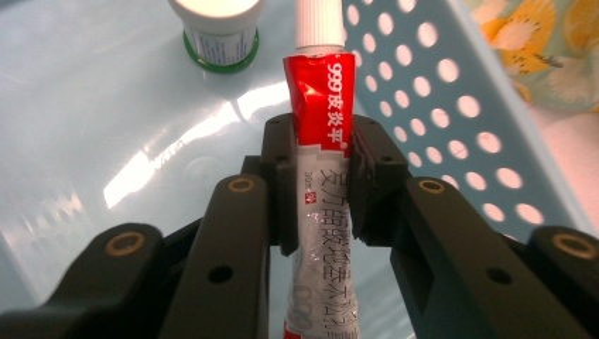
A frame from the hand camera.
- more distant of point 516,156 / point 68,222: point 68,222
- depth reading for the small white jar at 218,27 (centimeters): 12.0
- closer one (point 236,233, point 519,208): point 236,233
